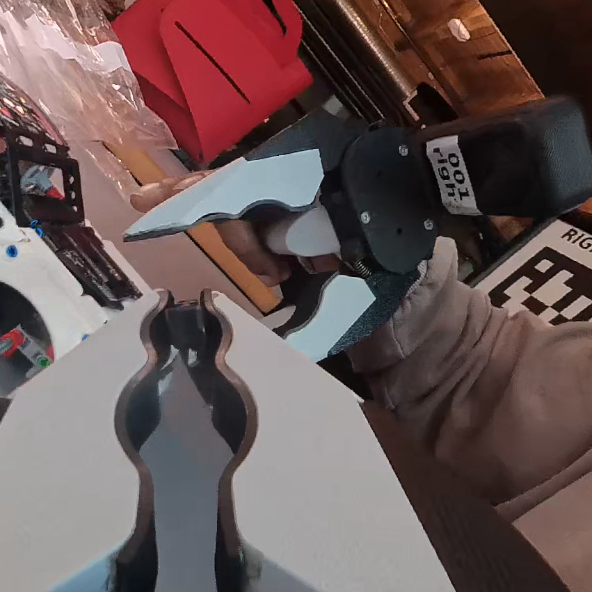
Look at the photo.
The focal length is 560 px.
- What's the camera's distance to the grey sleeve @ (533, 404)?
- 17.1 inches.
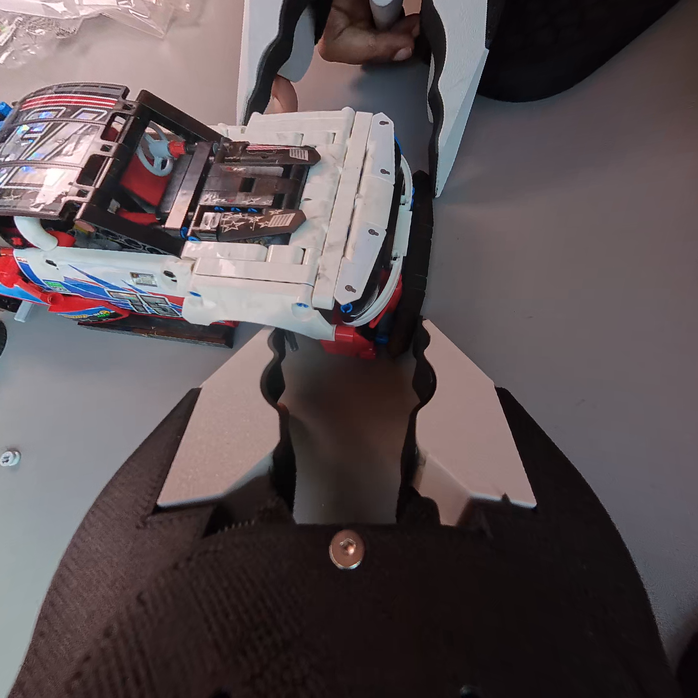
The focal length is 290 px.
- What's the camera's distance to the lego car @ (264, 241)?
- 5.0 inches.
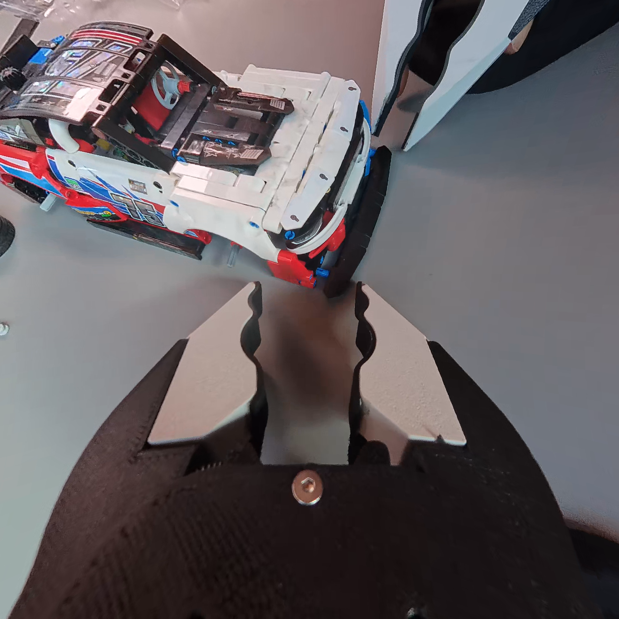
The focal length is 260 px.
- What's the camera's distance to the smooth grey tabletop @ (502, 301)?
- 5.7 inches.
